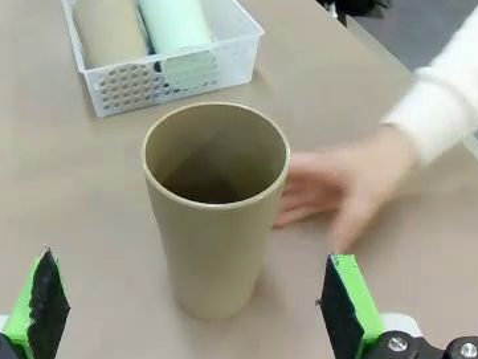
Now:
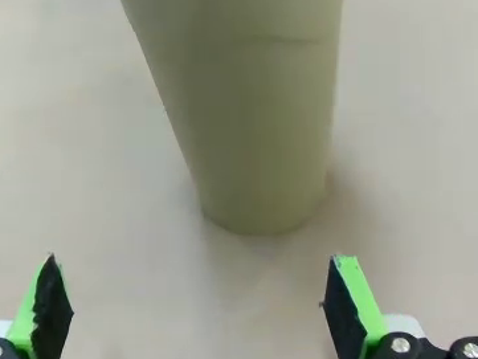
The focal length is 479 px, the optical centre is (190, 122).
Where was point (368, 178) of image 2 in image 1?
[280, 281]
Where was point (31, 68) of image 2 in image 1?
[24, 181]
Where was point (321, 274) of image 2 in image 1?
[254, 343]
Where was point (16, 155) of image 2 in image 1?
[34, 262]
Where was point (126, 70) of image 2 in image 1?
[105, 192]
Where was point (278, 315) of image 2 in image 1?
out of view
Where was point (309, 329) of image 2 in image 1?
out of view
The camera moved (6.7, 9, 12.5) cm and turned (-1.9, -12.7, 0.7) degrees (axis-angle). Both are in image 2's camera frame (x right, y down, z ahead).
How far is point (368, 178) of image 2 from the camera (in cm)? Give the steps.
Match in image 1: (280, 281)
Lens distortion: too large to triangulate
Depth by eye ≈ 23.2 cm
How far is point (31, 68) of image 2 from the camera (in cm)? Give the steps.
Match in image 1: (24, 181)
Lens distortion: too large to triangulate
Depth by eye ≈ 37.1 cm
